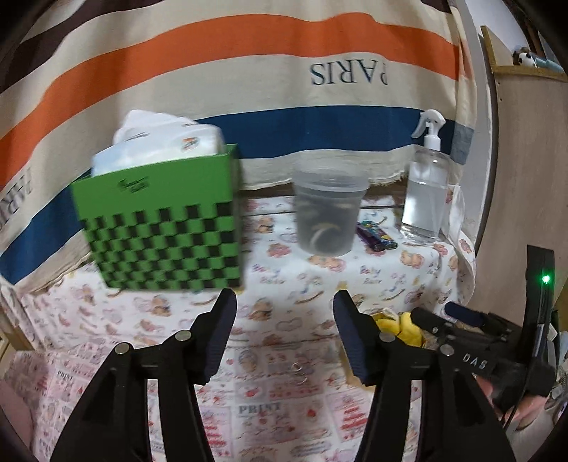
What's the grasp width for the frosted plastic cup?
0.083 meters.
Tell which is farther away: the green checked box or the yellow cloth.
The yellow cloth.
How far do you reckon the green checked box at (163, 227) is from the frosted plastic cup at (328, 211)?
0.175 meters.
